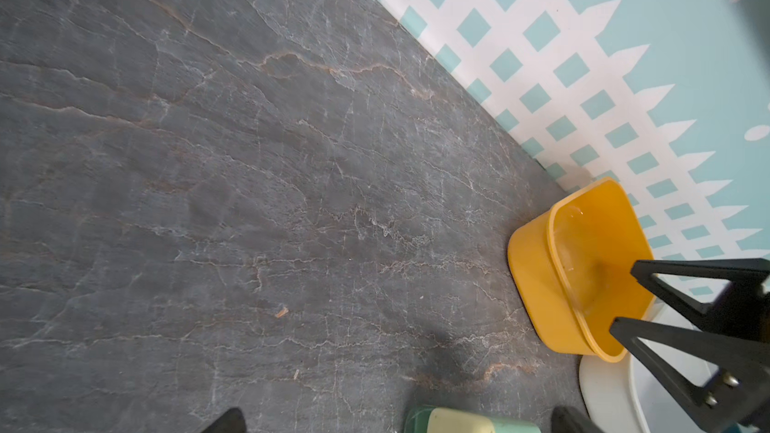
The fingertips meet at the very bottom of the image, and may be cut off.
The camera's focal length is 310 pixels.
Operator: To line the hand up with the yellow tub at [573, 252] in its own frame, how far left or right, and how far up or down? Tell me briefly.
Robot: Shift 254 mm right and 107 mm down.
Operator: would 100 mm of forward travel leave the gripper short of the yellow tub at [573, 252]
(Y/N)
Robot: Y
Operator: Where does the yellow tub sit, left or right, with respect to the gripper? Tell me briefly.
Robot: The yellow tub is positioned to the gripper's right.
